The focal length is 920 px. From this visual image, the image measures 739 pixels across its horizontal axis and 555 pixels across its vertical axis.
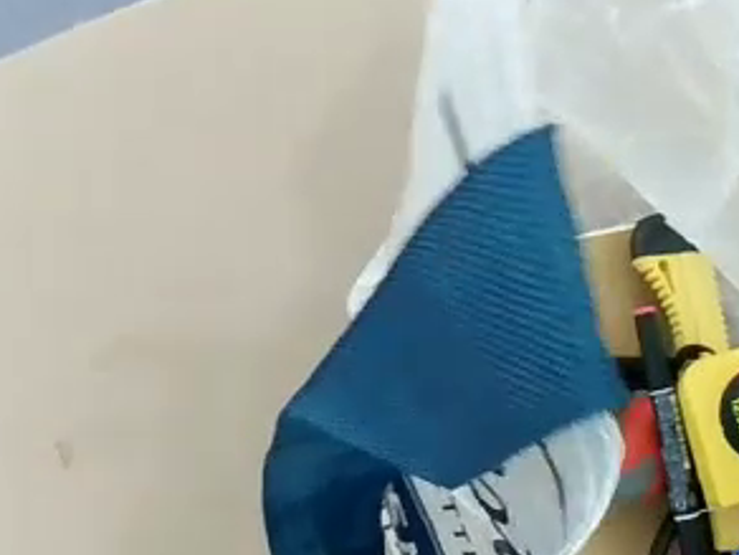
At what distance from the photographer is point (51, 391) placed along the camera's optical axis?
0.401 m

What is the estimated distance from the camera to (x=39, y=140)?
425mm

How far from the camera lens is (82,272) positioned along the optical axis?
0.413 metres

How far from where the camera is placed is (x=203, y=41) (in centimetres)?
43.8

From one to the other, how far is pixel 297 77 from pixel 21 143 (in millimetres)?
137

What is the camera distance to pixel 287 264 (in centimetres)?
41.7

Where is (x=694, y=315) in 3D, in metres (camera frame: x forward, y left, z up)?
(0.320, -0.118, -0.012)

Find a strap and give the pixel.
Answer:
(466, 312)

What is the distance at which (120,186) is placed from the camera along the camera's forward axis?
16.60 inches

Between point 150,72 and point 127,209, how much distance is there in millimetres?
69

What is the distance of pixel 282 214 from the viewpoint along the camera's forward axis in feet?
1.383

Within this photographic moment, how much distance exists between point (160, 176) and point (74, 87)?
0.217 ft

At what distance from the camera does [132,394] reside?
402 millimetres

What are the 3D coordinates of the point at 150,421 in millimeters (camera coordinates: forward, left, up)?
(400, 99, -63)

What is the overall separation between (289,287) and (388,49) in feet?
0.419
